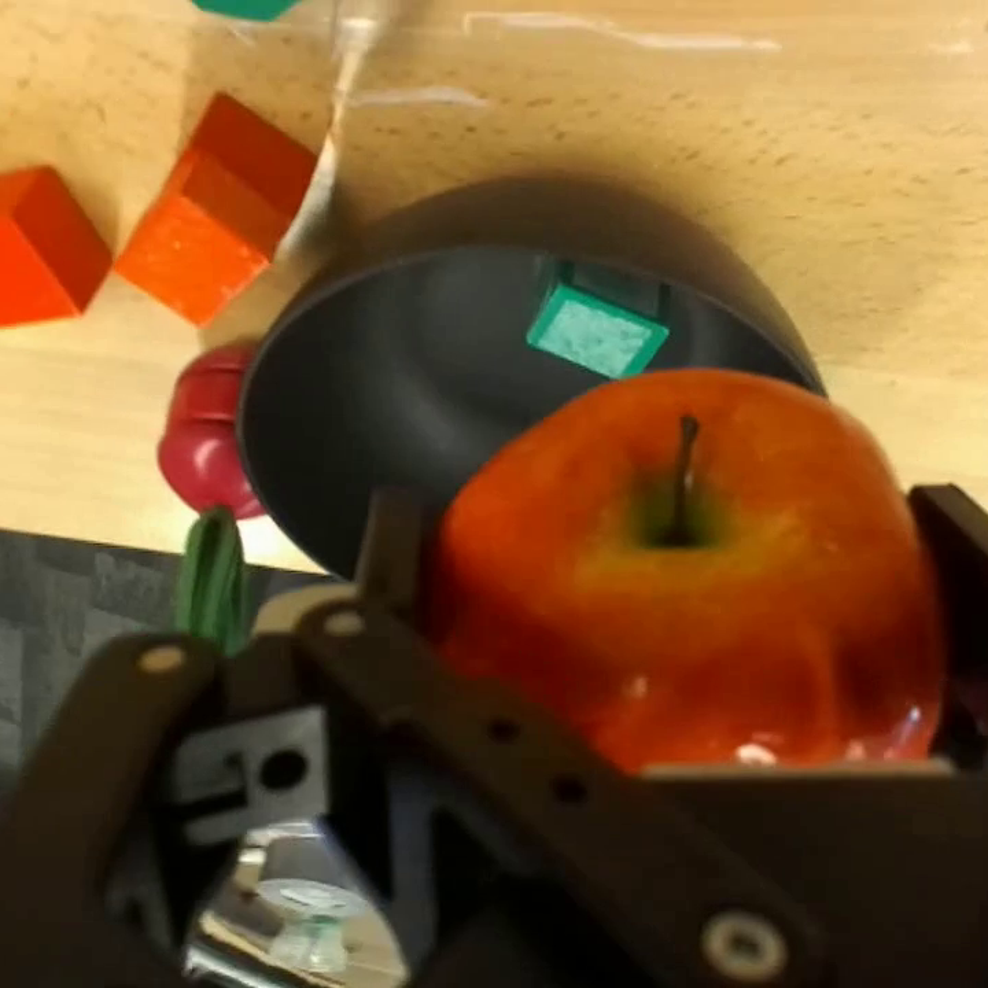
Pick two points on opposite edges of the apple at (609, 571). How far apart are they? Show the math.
Actual size ~ 6.8 cm
Edges: (432, 578), (930, 561)
Size in the image = sqrt((930 - 432)**2 + (578 - 561)**2) = 498 px
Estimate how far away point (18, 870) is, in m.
0.081
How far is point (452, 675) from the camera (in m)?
0.099
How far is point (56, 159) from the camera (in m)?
0.299
